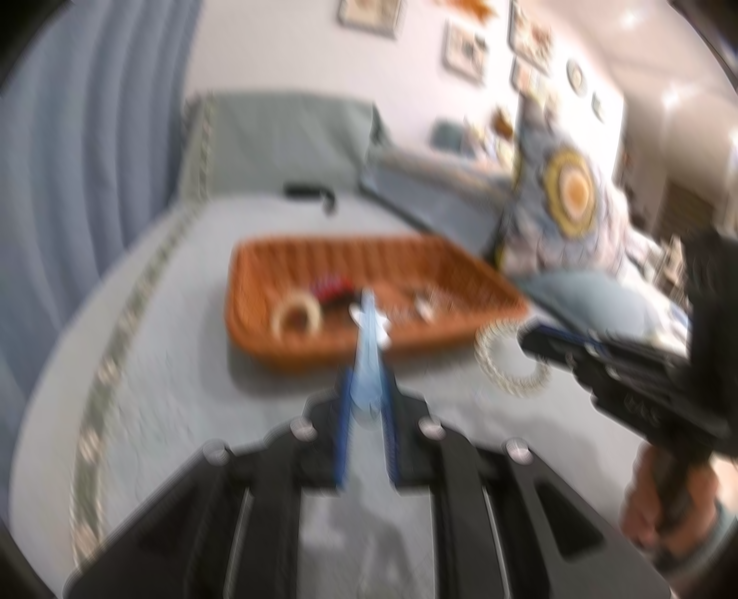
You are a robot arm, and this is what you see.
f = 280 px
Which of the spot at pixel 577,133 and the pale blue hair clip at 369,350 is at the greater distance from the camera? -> spot at pixel 577,133
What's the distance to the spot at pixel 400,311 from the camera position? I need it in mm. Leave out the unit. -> 305
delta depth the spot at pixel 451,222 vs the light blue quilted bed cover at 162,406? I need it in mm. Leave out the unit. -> 480
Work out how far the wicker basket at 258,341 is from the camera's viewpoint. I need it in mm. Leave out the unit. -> 175
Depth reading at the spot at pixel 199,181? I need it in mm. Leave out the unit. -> 843
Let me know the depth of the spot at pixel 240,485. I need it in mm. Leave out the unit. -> 60
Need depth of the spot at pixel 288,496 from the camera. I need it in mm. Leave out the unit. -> 52
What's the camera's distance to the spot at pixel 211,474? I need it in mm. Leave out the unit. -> 56
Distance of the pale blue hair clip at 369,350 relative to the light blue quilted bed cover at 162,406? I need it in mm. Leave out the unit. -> 185
